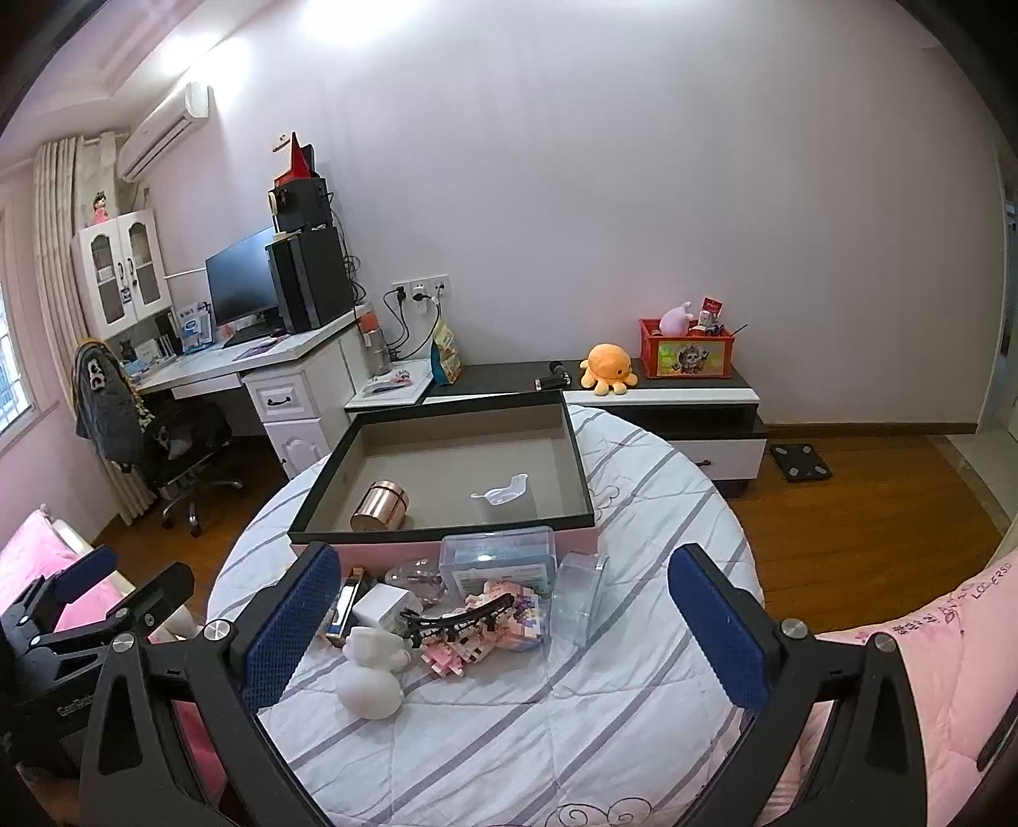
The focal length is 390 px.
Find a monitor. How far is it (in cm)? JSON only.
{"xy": [242, 285], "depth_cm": 140.6}
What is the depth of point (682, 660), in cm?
22.7
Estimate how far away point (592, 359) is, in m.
1.26
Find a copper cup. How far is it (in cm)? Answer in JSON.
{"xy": [383, 506], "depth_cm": 36.4}
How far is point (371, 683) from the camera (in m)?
0.21
